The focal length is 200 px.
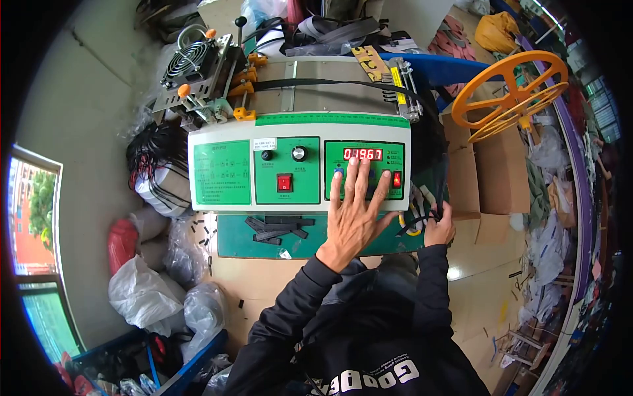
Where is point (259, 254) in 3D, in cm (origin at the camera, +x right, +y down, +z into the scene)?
(-14.0, 12.1, 45.4)

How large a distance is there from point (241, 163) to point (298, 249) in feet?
0.776

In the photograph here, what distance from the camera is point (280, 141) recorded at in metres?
0.311

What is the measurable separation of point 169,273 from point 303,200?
122.3cm

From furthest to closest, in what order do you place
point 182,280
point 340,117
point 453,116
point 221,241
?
1. point 182,280
2. point 221,241
3. point 453,116
4. point 340,117

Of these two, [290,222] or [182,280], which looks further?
[182,280]

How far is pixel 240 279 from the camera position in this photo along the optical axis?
1.208 metres

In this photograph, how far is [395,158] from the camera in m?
0.315

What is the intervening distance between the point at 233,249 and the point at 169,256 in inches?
36.42

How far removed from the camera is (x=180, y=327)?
824 millimetres

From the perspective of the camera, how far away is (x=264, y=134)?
0.308m

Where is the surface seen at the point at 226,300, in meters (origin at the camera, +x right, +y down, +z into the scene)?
(-0.582, 0.611, 1.069)

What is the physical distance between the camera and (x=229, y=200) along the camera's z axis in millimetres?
335

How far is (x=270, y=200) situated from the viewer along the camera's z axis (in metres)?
0.332

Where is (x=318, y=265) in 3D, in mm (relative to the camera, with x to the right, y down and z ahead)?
(-1, 106, 333)

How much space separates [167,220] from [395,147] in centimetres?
134.7

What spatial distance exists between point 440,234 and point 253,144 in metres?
0.419

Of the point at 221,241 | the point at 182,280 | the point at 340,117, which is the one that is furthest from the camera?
the point at 182,280

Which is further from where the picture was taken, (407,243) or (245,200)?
(407,243)

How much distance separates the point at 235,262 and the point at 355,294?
110.2 centimetres

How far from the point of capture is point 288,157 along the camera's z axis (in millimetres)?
317

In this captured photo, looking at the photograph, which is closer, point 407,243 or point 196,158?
point 196,158

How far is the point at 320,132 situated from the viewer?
1.013ft
